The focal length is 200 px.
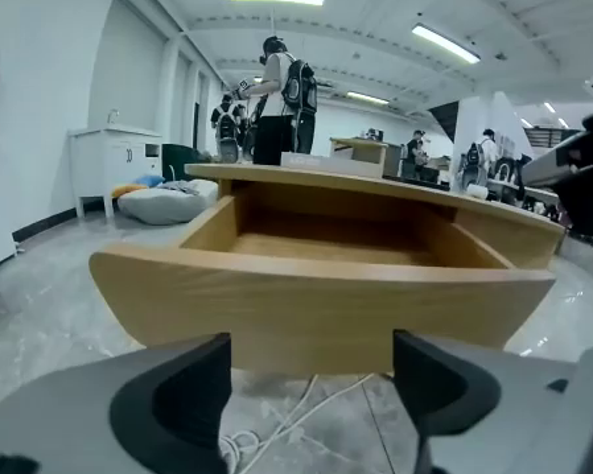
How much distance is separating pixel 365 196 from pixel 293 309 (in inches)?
12.55

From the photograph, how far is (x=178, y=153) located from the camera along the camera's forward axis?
7.841 feet

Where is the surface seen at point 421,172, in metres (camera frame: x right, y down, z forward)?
(2.969, -1.566, 4.114)

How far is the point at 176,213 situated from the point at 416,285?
1.58m

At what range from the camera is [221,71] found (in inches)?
153.68

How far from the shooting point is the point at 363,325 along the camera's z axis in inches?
4.50

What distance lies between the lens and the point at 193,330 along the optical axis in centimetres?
13.6

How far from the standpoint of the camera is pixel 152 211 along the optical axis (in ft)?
4.17

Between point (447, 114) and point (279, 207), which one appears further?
point (447, 114)

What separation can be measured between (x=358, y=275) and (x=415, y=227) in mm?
318

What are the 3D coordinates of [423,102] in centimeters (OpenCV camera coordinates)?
(334.7, -368.2, 416.6)

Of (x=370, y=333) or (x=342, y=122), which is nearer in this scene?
(x=370, y=333)

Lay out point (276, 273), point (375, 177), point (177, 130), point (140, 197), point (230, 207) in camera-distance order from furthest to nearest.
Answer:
point (177, 130) > point (140, 197) > point (375, 177) > point (230, 207) > point (276, 273)

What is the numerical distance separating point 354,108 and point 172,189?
5.38 meters

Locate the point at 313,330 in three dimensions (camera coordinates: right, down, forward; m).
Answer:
(0.010, 0.059, 0.117)

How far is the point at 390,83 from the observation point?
3.97m

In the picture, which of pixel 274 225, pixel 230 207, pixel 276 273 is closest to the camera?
pixel 276 273

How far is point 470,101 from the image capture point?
2.95 m

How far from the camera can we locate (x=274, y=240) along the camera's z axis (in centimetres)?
30.0

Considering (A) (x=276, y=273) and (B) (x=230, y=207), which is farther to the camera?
(B) (x=230, y=207)

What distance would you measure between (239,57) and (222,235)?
5.34m

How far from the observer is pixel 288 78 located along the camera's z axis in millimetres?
1290

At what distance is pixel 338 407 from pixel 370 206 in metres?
0.44
